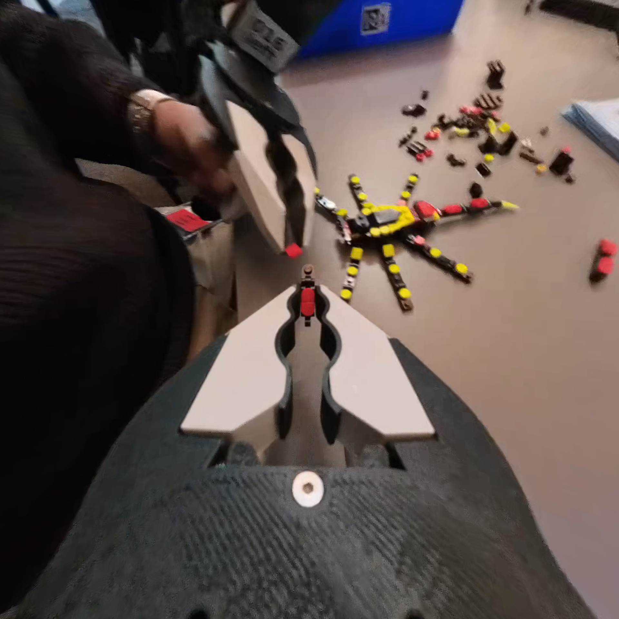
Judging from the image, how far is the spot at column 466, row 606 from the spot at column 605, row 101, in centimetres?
Best guess: 50.6 cm.

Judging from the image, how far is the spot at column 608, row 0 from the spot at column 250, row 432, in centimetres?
Best guess: 70.9 cm.

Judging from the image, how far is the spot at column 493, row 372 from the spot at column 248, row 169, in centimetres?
Best guess: 20.9 cm.

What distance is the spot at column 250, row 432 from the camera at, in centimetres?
6.5 cm.

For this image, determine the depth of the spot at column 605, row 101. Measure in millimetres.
Roughly 303 mm from the viewpoint.

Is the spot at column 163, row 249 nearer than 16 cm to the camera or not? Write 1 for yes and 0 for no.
0

